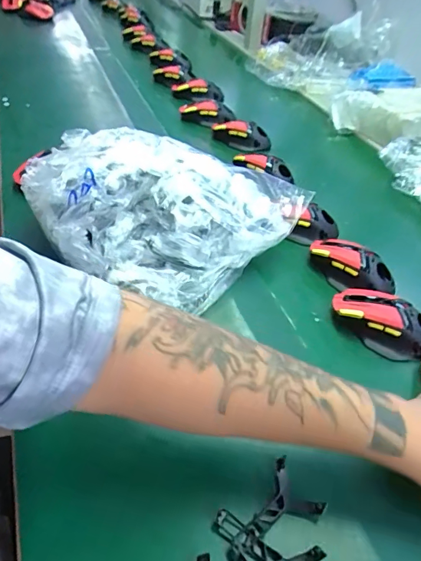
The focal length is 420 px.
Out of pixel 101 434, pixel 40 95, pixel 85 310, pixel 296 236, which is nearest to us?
pixel 85 310

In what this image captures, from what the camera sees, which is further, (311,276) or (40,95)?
(40,95)

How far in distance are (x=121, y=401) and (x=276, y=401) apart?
4.29 inches

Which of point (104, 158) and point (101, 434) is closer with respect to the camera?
point (101, 434)

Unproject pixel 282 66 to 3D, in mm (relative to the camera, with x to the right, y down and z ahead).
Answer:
(183, -546, 1079)

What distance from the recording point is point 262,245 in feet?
1.704

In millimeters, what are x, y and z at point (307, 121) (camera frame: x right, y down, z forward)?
(234, -385, 1018)

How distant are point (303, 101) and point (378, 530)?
3.010ft

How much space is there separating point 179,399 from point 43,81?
124.5 centimetres

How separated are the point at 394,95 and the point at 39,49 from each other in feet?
3.378

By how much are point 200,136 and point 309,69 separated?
1.232 feet

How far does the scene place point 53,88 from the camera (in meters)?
1.214

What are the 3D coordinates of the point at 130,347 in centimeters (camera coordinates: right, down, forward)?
(-5.2, 4.4, 27.6)

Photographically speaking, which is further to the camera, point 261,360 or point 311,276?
point 311,276

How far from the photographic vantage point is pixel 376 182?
0.759m

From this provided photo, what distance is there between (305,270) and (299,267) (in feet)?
0.033

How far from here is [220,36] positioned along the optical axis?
1365 millimetres

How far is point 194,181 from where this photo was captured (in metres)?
0.529

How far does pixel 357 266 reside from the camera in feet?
1.717

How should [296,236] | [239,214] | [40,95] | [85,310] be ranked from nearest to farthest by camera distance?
[85,310]
[239,214]
[296,236]
[40,95]

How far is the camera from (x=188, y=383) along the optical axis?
0.282 m

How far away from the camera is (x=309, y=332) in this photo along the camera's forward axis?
1.642 feet

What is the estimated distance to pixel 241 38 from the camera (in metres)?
1.341
